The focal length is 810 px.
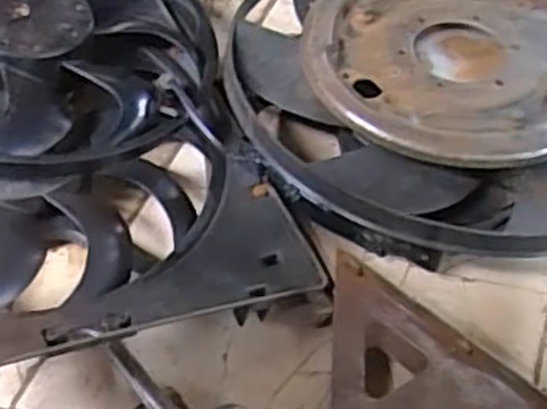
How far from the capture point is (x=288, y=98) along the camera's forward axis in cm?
77.7

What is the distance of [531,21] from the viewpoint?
2.527 ft

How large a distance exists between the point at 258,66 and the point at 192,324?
0.824ft

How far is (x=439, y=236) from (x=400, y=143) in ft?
0.282

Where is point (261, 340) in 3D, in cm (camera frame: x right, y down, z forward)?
(-1.0, 11.8, 69.9)

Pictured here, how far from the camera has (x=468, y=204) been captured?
0.688 meters

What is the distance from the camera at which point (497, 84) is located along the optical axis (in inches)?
28.42

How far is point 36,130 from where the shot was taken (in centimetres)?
71.4

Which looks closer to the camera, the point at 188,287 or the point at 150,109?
the point at 188,287

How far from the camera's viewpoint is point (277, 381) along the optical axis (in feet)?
2.234

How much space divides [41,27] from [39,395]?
327 mm

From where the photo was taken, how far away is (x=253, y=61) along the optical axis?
77.4cm

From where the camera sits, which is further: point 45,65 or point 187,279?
point 45,65

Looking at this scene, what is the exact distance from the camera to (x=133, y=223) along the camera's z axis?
0.774m

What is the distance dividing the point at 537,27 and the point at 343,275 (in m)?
0.320

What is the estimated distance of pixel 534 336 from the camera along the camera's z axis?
707 mm

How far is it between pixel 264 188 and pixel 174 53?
19.2 cm

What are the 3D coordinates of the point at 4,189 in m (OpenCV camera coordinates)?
(-0.225, -0.012, 0.693)

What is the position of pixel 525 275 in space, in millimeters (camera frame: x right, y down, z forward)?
(231, 66, 734)

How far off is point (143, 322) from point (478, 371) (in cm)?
25.6

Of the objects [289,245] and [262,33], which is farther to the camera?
[262,33]
